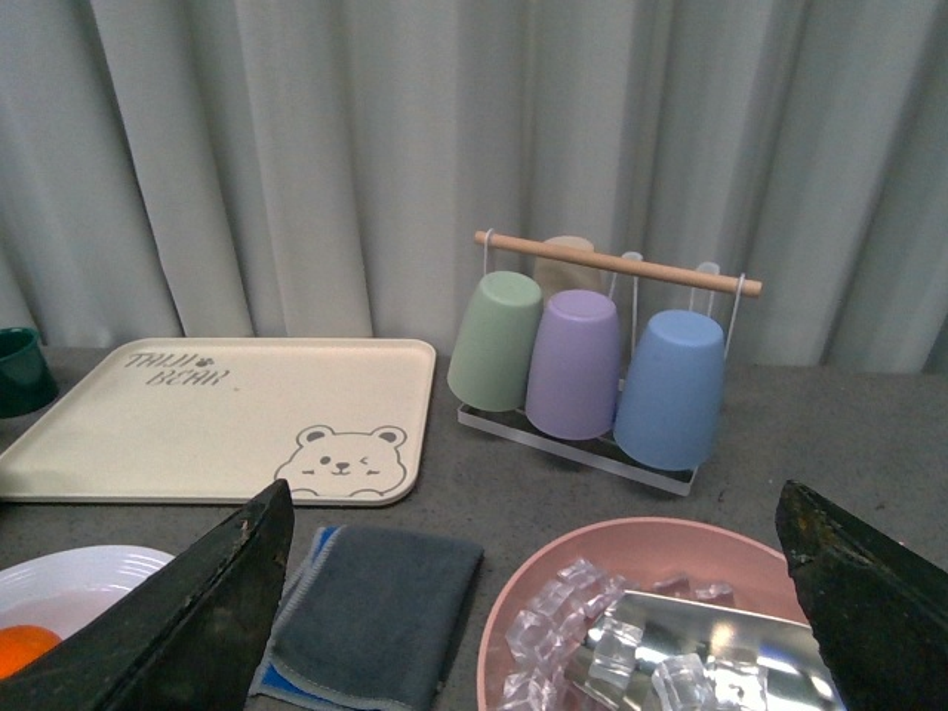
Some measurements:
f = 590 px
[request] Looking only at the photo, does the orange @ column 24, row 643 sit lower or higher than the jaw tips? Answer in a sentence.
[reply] The orange @ column 24, row 643 is lower in the photo.
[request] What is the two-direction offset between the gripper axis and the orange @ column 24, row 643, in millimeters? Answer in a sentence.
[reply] The alignment correction needed for the orange @ column 24, row 643 in gripper coordinates is 275 mm left and 248 mm down.
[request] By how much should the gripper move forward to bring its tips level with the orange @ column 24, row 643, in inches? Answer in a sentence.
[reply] In the gripper's forward direction, the gap from the tips to the orange @ column 24, row 643 measures 5.5 in.
